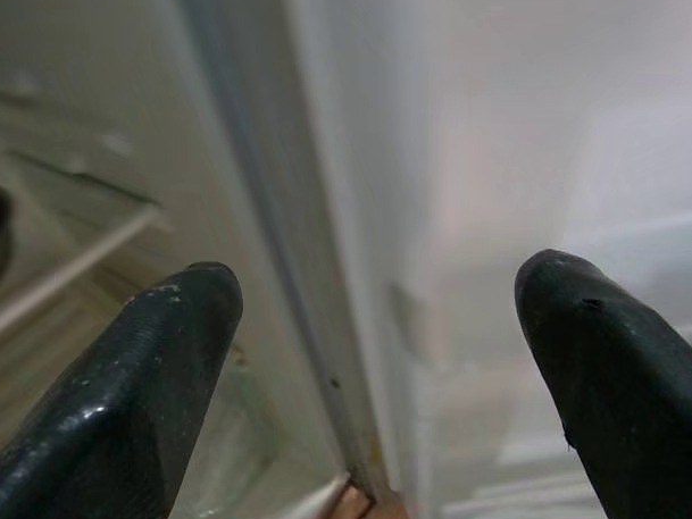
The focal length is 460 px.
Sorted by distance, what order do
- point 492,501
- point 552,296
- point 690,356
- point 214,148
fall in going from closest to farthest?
1. point 690,356
2. point 552,296
3. point 214,148
4. point 492,501

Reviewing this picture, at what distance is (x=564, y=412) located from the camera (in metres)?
0.080

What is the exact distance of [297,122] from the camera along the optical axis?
0.665 feet

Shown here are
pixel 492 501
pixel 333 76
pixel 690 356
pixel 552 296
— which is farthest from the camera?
pixel 492 501

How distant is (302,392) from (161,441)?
1.291 ft

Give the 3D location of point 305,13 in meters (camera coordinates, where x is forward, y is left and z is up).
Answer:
(0.165, 0.015, 0.088)

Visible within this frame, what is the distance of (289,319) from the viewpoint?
354mm

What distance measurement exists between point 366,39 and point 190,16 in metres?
0.080

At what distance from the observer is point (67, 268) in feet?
0.968

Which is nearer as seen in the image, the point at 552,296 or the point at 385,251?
the point at 552,296

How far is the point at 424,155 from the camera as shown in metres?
0.211

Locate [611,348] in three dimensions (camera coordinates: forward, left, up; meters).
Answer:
(0.066, -0.038, -0.013)

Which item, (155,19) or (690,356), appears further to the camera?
(155,19)

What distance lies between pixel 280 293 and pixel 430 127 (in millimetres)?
173

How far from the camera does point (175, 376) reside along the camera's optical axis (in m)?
0.069

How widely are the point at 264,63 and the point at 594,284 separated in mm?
158

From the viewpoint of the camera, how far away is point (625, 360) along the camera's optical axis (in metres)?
0.063

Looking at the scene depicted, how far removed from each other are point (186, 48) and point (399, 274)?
0.154 m

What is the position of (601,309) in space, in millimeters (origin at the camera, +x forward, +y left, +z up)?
(71, -39, -8)

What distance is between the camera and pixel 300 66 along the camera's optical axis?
180 millimetres

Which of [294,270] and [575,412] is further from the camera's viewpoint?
[294,270]

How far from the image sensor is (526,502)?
0.436 meters

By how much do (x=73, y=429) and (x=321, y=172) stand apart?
0.175 meters
